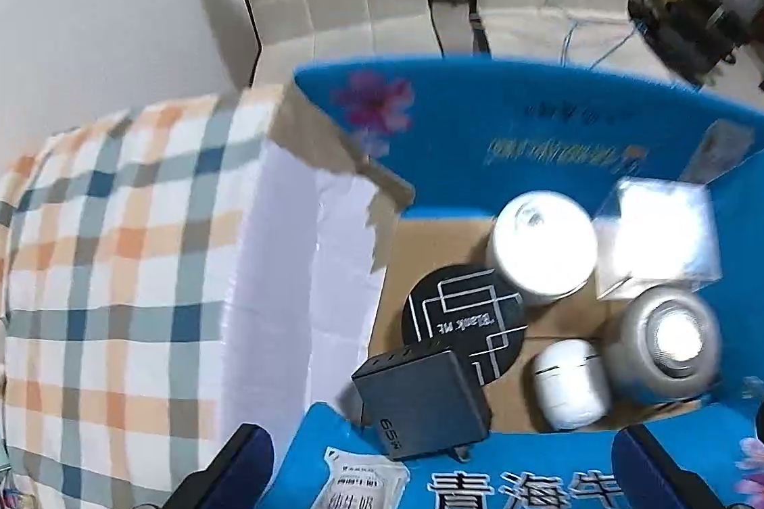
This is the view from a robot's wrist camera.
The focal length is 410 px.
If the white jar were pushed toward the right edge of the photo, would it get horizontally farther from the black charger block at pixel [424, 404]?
yes
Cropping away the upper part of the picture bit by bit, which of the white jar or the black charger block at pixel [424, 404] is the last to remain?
the black charger block
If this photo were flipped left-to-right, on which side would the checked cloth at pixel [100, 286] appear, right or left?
right
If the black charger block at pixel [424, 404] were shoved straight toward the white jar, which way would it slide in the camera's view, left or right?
right
